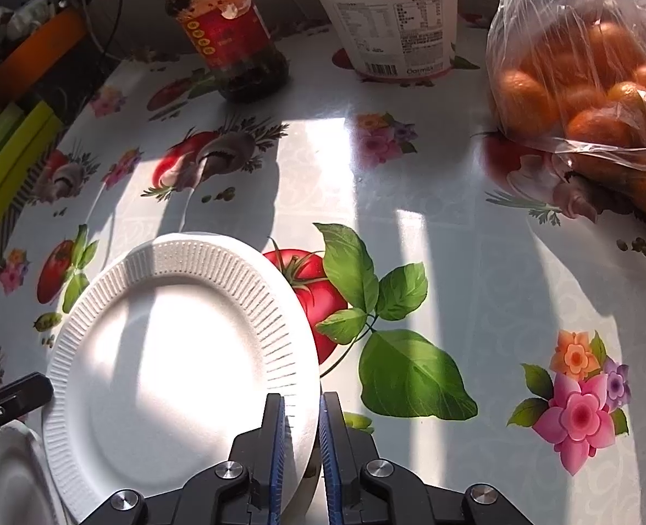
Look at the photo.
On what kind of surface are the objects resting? The objects are resting on a table covering printed with flowers, tomatoes and leaves.
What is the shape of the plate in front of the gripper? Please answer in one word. Round
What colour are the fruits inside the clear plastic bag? Bright orange
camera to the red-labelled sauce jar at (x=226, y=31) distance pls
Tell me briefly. Somewhere near 8.2 inches.
